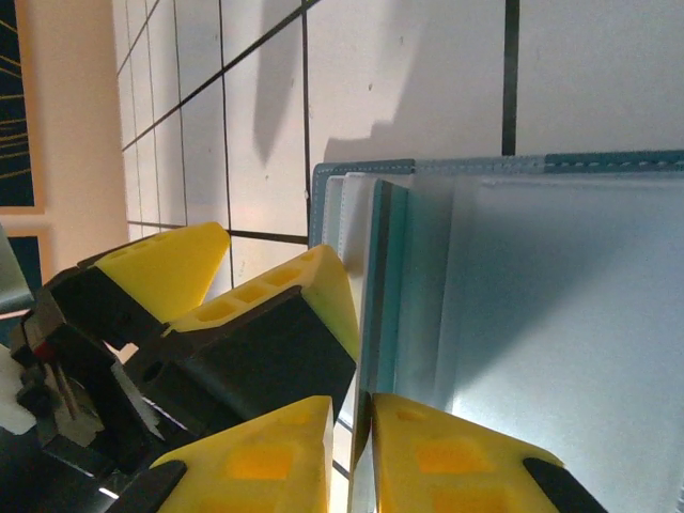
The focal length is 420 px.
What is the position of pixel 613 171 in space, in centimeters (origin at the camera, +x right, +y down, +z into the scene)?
(5.7, -1.9, 8.7)

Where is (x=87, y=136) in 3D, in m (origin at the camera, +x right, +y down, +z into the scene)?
(-0.384, -0.188, 0.631)

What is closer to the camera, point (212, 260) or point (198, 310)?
point (198, 310)

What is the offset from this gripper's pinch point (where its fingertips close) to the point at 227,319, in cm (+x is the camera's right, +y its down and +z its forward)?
(-3.3, -1.9, 2.0)

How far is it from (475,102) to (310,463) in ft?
0.32

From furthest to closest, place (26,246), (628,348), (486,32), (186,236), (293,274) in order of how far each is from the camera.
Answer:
(26,246) > (186,236) > (293,274) > (486,32) > (628,348)

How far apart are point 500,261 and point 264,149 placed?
0.15 m

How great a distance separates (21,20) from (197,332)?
2.342 feet

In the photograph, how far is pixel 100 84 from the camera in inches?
24.95

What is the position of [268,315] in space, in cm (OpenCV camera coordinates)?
(-1.9, 1.4, 11.2)

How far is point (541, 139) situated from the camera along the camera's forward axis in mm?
100

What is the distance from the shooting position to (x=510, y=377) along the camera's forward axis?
0.11 m

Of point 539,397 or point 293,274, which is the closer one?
point 539,397

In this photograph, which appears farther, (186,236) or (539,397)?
(186,236)

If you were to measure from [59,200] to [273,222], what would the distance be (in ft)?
1.83

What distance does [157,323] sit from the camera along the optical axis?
0.695 ft

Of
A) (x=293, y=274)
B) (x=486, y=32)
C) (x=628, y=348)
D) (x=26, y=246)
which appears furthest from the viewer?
(x=26, y=246)

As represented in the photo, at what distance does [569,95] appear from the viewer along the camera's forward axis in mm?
93

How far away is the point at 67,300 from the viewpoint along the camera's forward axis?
0.614 feet

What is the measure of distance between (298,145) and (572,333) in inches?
5.47

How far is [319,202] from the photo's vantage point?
0.18 metres

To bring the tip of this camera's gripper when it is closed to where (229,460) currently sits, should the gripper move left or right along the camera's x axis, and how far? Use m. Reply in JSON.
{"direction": "left", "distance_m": 0.020}

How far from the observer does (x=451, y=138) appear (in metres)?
0.12

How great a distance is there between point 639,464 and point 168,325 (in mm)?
117

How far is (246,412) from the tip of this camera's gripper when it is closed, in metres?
0.03

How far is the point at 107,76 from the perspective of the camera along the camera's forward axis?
0.64 m

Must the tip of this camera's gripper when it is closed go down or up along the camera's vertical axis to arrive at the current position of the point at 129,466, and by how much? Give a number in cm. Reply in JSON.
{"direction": "down", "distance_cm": 2.4}
